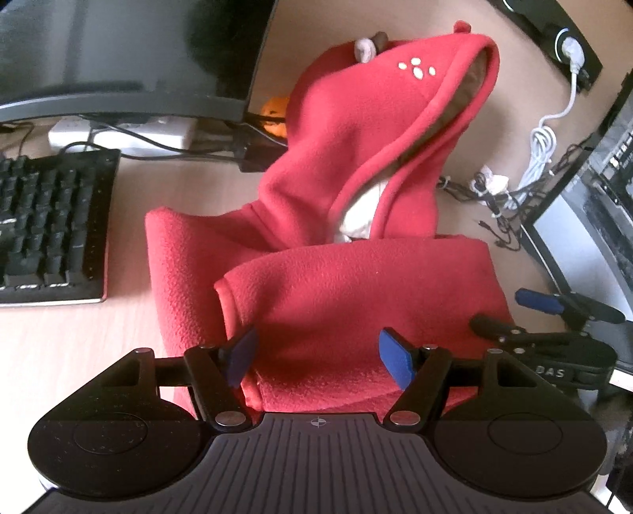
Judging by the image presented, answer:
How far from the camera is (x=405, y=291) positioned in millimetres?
190

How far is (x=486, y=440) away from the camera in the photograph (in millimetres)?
45

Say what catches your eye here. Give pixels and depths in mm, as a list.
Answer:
- red hoodie (356, 285): 175 mm

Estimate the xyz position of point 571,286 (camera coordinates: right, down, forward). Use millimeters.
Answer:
(383, 33, 323)

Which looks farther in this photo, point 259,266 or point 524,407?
point 259,266

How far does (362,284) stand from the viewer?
177 millimetres

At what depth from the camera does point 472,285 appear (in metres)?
0.220

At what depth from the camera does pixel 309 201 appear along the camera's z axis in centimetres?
22.2

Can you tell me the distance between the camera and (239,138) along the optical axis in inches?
10.83

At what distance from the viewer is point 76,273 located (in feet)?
0.434

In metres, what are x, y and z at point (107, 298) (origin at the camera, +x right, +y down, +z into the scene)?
(-0.137, 0.022, 0.155)

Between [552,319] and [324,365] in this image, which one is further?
[552,319]

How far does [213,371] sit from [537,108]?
0.505m

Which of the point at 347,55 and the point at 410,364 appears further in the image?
the point at 347,55

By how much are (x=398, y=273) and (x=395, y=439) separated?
0.493 ft

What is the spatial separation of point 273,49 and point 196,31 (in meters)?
0.137

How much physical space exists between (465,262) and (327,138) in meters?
0.150

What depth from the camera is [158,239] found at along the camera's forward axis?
0.501ft
